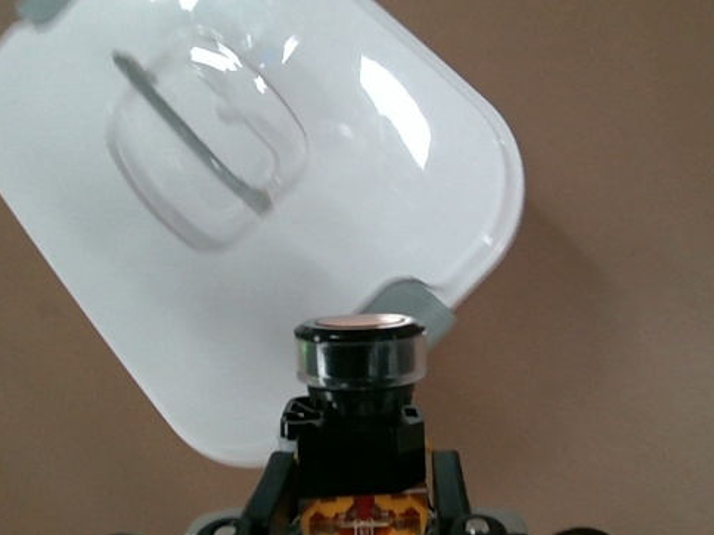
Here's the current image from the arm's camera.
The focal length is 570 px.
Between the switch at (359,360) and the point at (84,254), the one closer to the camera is the switch at (359,360).
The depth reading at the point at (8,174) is 36.6 cm.
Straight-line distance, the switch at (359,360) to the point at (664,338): 31.4 cm.
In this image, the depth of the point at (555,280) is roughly 40.2 cm.
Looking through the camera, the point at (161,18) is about 35.0 cm away.
